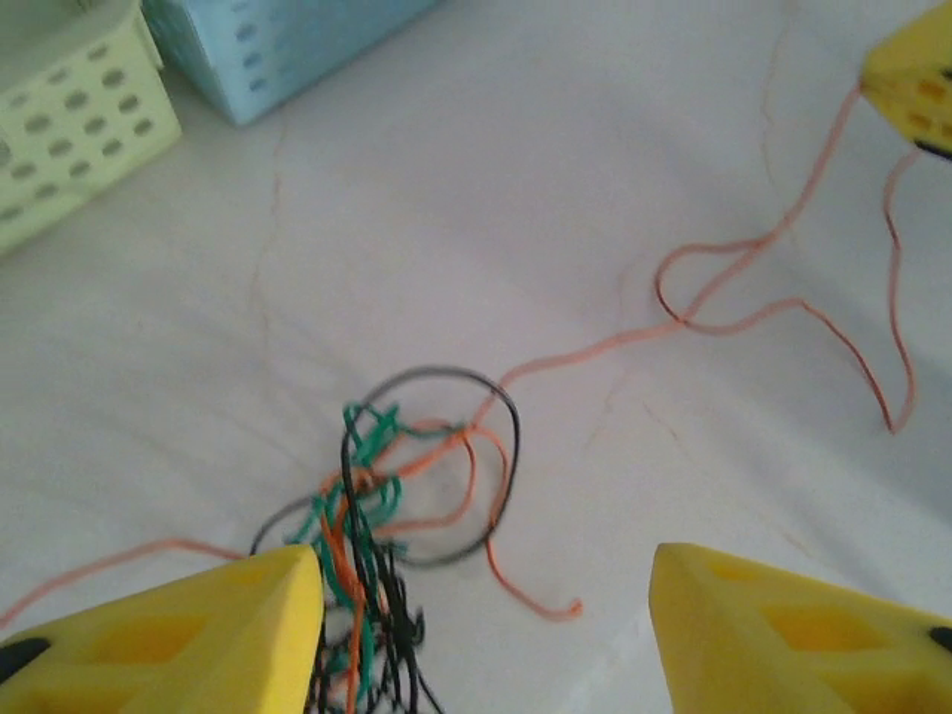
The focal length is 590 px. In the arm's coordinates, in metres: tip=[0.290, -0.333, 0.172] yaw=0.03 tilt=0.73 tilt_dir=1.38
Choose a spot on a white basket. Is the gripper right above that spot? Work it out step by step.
White basket: pixel (87, 115)
Spot straight below the gripper: (413, 538)
Gap right in the image ≈ -0.123 m
Gap up in the image ≈ 0.145 m
Image right, in the arm's axes = (cos(yaw), sin(yaw)) = (cos(0.03), sin(0.03)) = (1.000, 0.030)
Image up, in the arm's axes = (-sin(yaw), cos(yaw)) = (-0.030, 1.000)
Move = gap right × image right + gap up × image up = -0.123 × (1.000, 0.030) + 0.145 × (-0.030, 1.000) = (-0.127, 0.141) m
Target = tip + move = (0.290, -0.333) + (-0.127, 0.141) = (0.163, -0.192) m
Length of the move = √((-0.127)² + 0.141²) = 0.190 m
Lined up (within 0.02 m)? 0.190 ≥ 0.02, so no
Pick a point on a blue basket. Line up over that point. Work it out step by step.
Blue basket: pixel (249, 52)
Spot straight below the gripper: (413, 538)
Gap right in the image ≈ -0.071 m
Gap up in the image ≈ 0.179 m
Image right, in the arm's axes = (cos(yaw), sin(yaw)) = (cos(0.03), sin(0.03)) = (1.000, 0.030)
Image up, in the arm's axes = (-sin(yaw), cos(yaw)) = (-0.030, 1.000)
Move = gap right × image right + gap up × image up = -0.071 × (1.000, 0.030) + 0.179 × (-0.030, 1.000) = (-0.076, 0.177) m
Target = tip + move = (0.290, -0.333) + (-0.076, 0.177) = (0.214, -0.156) m
Length of the move = √((-0.076)² + 0.177²) = 0.193 m
Already lined up (within 0.02 m)? 0.193 ≥ 0.02, so no
